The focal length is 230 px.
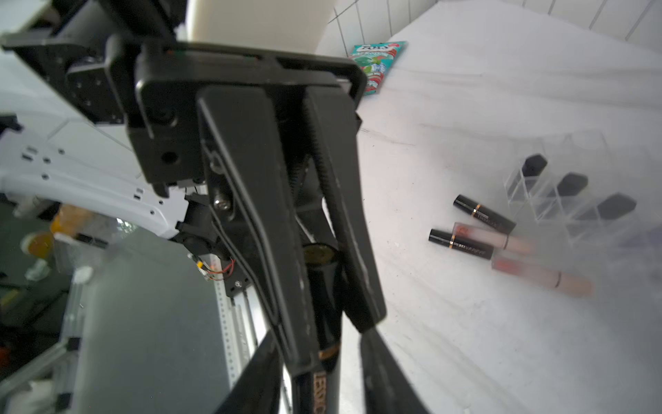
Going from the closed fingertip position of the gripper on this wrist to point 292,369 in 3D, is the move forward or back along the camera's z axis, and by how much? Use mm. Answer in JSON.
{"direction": "back", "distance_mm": 31}

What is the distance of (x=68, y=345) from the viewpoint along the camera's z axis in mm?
579

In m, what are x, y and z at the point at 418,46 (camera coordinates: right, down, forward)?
(0.234, -0.365, 0.562)

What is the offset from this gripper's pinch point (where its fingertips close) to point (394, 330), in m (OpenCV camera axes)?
(0.102, 0.113, 0.234)

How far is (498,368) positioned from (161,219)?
0.471 m

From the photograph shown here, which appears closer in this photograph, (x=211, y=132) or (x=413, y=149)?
(x=211, y=132)

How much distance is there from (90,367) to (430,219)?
781 millimetres

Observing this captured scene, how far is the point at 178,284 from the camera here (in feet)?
1.734

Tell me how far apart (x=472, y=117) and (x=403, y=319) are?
0.355 metres

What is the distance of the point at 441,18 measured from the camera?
574 mm

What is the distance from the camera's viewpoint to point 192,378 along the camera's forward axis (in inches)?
16.49

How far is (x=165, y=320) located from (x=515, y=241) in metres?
0.650

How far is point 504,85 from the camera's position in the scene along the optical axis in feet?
1.408

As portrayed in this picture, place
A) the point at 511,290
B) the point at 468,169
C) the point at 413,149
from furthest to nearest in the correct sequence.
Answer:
the point at 413,149
the point at 468,169
the point at 511,290

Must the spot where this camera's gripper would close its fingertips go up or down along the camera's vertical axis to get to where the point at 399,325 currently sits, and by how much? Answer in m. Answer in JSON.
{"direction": "down", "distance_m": 0.106}

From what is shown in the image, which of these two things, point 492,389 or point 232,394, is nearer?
point 232,394

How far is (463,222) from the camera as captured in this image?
354mm

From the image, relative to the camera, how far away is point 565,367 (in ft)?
0.834

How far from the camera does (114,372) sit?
0.490 meters

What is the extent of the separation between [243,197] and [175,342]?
54.7 centimetres

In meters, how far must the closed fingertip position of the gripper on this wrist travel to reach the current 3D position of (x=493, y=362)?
0.301

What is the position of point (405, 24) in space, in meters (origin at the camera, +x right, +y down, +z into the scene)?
(0.226, -0.460, 0.625)

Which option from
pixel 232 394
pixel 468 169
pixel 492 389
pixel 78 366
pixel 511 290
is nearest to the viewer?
pixel 232 394

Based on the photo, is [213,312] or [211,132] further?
[213,312]

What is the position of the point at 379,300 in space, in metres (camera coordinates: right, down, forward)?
(0.020, 0.030, 0.079)

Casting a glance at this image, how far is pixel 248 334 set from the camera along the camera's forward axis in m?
0.414

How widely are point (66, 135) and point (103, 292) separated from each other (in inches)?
22.38
